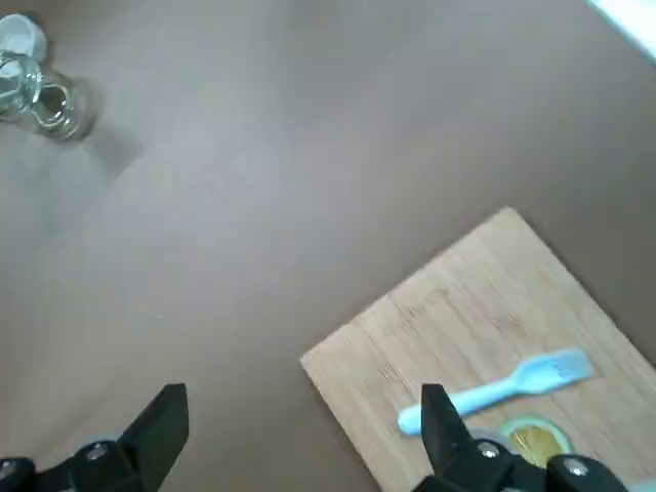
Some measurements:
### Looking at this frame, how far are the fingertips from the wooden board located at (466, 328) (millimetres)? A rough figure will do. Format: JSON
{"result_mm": 227}

